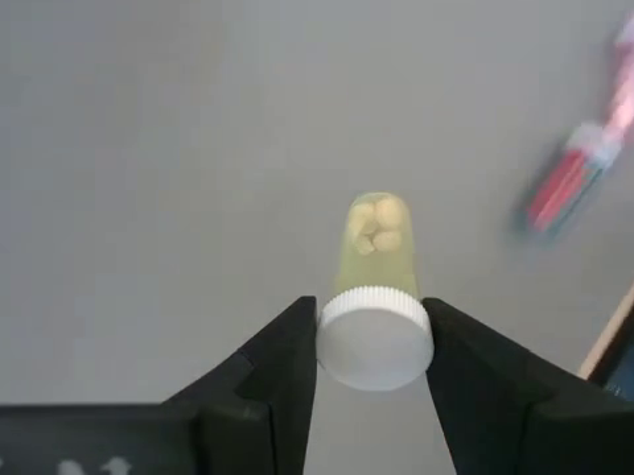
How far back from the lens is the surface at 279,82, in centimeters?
20.2
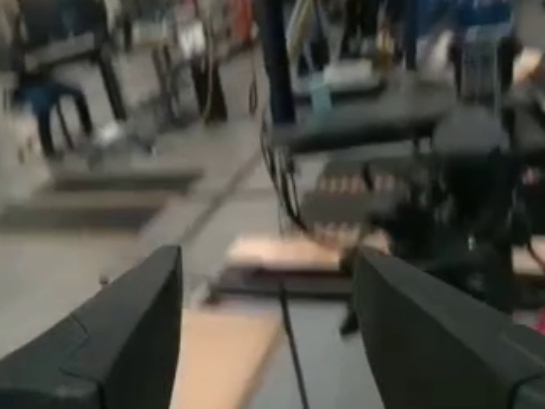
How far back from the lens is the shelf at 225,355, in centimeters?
47.9
